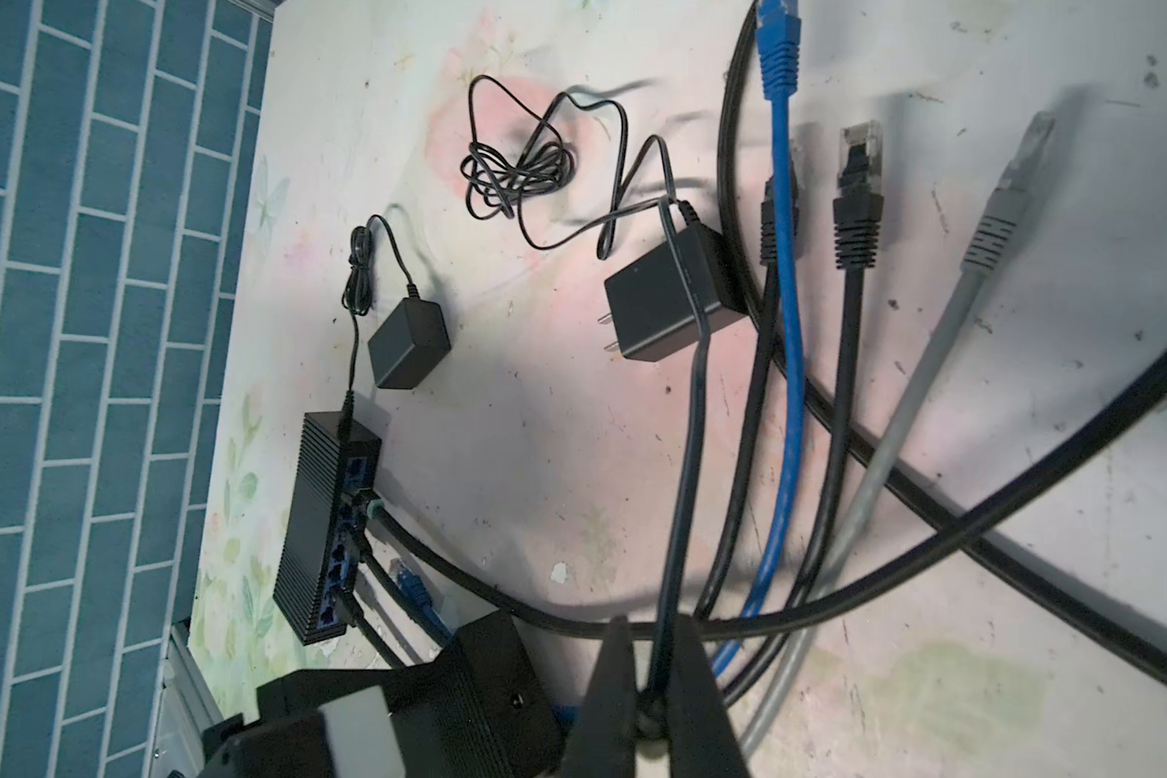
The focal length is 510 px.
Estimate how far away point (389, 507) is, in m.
0.354
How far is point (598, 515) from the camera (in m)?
0.242
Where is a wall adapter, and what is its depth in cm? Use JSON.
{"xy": [651, 312], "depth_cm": 20.1}
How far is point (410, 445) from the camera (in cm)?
34.4
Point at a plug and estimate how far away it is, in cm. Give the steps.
Position in the image: (410, 343)
Edges: (377, 385), (439, 307)
Apparent span = sqrt((439 - 377)**2 + (385 - 307)**2) = 100 px
Physical span ~ 6.0 cm
Distance = focal length * physical span / apparent span = 510 * 6.0 / 100 = 30.6 cm
